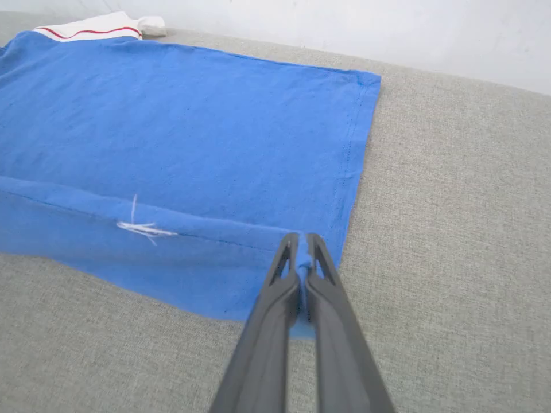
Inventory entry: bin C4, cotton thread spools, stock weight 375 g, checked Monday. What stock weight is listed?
The listed stock weight is 375 g.
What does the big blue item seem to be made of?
It seems to be made of fabric.
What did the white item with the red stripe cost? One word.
Unknown
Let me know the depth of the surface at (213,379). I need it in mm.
159 mm
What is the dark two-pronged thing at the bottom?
It is a gripper.
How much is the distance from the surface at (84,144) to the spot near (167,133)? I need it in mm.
73 mm
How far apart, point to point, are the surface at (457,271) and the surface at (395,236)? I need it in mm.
48 mm
